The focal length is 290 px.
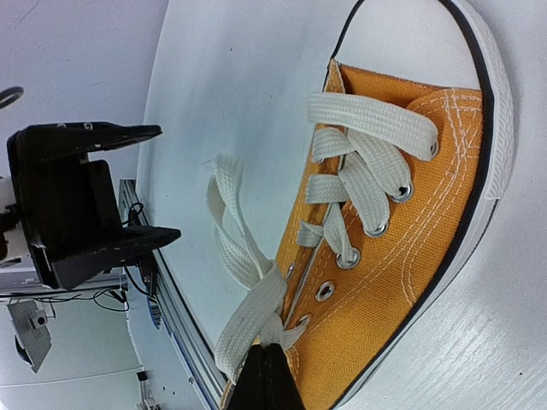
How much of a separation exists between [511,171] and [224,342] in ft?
0.424

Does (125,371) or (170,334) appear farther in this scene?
(125,371)

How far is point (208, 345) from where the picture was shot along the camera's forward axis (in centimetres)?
34.0

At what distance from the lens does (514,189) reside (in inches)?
3.55

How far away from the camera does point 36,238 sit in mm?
135

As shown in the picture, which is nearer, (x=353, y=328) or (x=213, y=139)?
(x=353, y=328)

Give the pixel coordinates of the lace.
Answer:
[249,302]

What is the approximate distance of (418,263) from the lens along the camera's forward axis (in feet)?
0.316

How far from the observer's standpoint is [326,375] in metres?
0.125

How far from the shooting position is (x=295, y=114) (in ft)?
0.643

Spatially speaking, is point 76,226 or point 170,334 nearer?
point 76,226

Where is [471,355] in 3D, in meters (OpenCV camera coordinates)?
(0.095, 0.070, 0.102)

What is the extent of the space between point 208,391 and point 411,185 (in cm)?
36.1

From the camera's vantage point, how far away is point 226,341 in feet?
0.305

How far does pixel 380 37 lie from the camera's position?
0.091m

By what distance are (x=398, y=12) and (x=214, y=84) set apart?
0.244m

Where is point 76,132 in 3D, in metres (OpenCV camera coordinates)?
(-0.097, -0.037, 0.125)

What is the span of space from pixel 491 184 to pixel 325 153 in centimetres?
6.1
